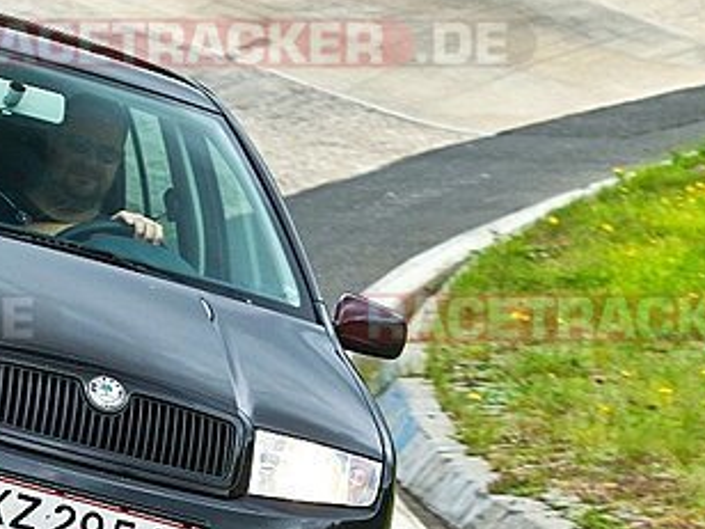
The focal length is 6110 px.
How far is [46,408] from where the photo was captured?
14242 mm

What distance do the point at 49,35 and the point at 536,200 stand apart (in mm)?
16938

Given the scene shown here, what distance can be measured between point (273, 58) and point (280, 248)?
2308 centimetres

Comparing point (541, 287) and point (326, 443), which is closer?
point (326, 443)

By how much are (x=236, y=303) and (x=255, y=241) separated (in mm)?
911

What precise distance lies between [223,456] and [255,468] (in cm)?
10

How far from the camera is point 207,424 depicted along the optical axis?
14491 mm

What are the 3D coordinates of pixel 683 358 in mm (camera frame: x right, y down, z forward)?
(1414, 401, 26143)

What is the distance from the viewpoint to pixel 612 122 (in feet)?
130

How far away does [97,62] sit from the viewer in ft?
58.0

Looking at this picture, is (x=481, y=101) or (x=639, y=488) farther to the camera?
(x=481, y=101)

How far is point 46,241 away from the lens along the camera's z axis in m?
15.9

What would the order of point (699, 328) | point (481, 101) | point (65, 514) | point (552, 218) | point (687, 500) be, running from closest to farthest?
point (65, 514) → point (687, 500) → point (699, 328) → point (552, 218) → point (481, 101)

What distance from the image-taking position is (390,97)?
130 ft

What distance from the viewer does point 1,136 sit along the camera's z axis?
649 inches

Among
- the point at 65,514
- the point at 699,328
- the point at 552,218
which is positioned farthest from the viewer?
the point at 552,218

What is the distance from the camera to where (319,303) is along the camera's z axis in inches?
666

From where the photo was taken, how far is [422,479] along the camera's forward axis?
912 inches

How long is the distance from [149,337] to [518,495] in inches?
280

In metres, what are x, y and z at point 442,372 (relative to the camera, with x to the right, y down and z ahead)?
(0.38, 0.46, 25.95)

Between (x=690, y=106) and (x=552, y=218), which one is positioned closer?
(x=552, y=218)

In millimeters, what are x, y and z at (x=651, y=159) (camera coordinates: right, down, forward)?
(1820, -641, 37285)

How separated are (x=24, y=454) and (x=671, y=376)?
11482 millimetres
